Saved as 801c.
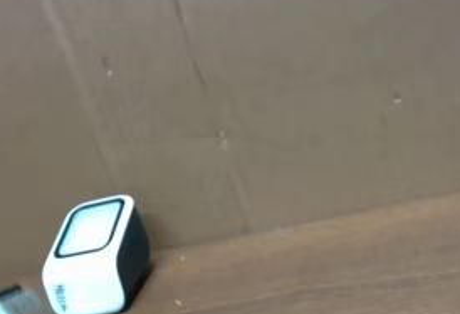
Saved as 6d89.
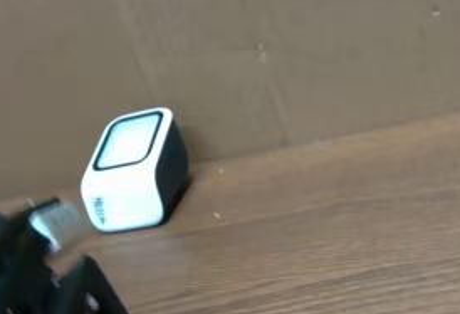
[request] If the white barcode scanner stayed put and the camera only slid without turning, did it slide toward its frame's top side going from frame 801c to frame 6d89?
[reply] no
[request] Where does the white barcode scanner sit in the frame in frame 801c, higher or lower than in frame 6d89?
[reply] lower
